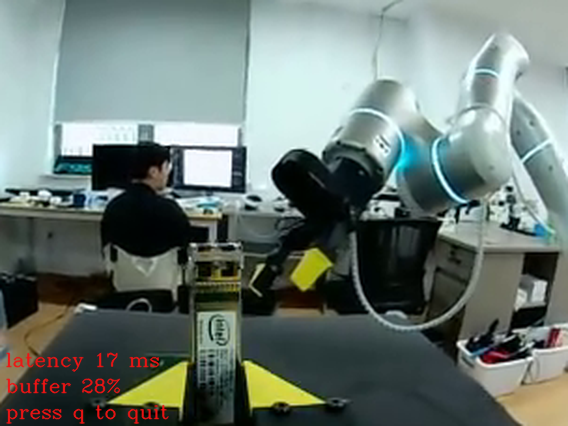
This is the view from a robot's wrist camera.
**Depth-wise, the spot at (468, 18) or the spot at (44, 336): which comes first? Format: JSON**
{"answer": "spot at (44, 336)"}

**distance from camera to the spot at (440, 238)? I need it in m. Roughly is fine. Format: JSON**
{"answer_m": 2.2}

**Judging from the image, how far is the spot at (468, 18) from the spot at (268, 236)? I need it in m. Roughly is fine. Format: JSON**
{"answer_m": 2.7}

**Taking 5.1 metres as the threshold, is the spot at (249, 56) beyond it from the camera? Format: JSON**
{"answer": false}

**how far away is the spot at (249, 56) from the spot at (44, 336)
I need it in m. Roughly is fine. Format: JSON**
{"answer_m": 2.6}

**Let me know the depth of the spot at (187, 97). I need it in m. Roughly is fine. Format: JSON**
{"answer_m": 3.1}

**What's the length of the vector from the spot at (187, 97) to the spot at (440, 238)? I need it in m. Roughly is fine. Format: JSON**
{"answer_m": 2.2}

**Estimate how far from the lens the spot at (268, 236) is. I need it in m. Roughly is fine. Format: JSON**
{"answer_m": 2.9}

